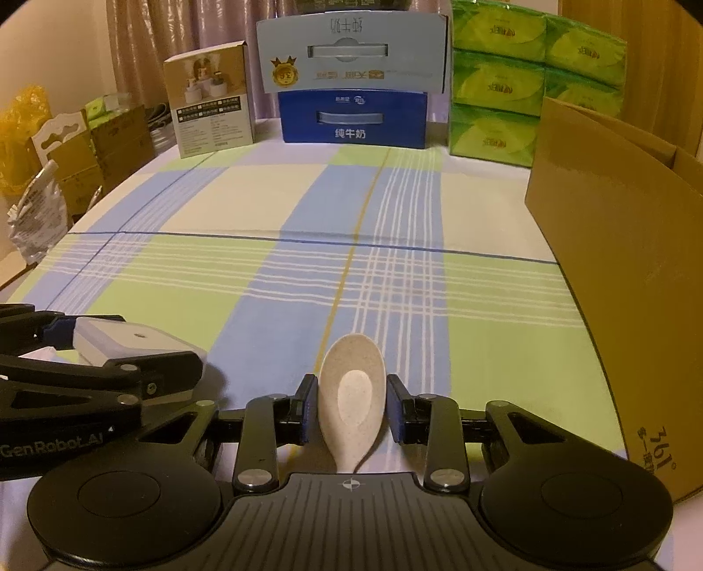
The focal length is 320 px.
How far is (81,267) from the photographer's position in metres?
0.265

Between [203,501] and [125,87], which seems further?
[125,87]

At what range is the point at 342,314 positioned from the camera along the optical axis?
210 millimetres

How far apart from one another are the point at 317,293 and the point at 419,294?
70 mm

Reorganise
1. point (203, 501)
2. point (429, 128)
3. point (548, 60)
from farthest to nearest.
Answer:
1. point (429, 128)
2. point (548, 60)
3. point (203, 501)

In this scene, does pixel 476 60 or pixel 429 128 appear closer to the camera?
pixel 476 60

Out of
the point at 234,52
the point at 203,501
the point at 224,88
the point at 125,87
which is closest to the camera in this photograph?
the point at 203,501

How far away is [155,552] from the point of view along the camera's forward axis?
1.27 inches

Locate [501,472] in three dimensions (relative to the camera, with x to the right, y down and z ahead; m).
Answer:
(0.031, 0.034, 0.055)

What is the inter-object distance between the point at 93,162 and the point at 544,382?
48.23 inches

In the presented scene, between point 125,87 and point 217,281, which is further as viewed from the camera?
point 125,87

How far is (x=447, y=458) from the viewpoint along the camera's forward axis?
6.3 cm

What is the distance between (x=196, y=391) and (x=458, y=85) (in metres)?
0.443

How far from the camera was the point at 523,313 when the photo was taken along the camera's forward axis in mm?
203

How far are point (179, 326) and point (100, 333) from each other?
8.4 cm

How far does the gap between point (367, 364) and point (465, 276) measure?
0.425 feet

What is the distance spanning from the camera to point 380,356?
13.6 cm

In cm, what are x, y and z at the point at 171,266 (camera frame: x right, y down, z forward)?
(-15.5, -3.2, 25.5)

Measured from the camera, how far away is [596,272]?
0.582 ft

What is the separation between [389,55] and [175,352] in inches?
17.07

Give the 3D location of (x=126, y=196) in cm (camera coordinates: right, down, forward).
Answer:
(-32.3, -15.6, 37.8)

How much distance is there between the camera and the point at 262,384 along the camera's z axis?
172 mm

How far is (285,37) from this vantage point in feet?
1.130
